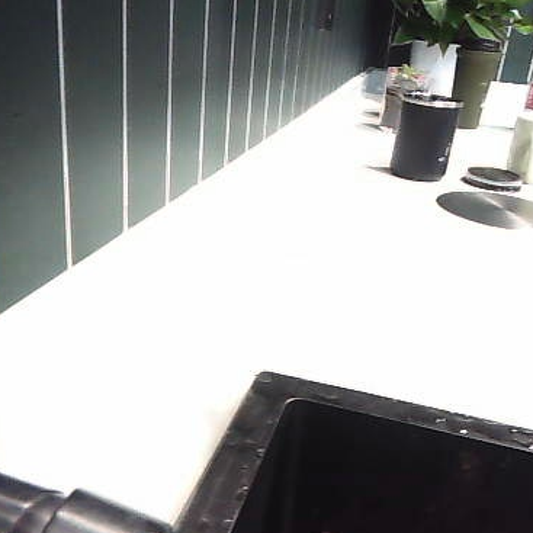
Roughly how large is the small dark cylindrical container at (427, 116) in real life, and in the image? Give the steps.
Physical size ≈ 11.3 cm
Edge pixels: (418, 179), (433, 96)
Apparent size = √((433 - 418)² + (179 - 96)²) = 84 px
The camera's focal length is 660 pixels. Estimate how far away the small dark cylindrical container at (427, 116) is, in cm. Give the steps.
Distance = focal length · physical size / apparent size = 660 · 11.3 / 84 = 88.8 cm
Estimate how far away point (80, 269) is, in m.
0.417
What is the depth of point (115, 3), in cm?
39.9
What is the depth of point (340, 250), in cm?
65.5
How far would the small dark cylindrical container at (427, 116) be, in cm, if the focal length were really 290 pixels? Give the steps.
Distance = focal length · physical size / apparent size = 290 · 11.3 / 84 = 39.0 cm
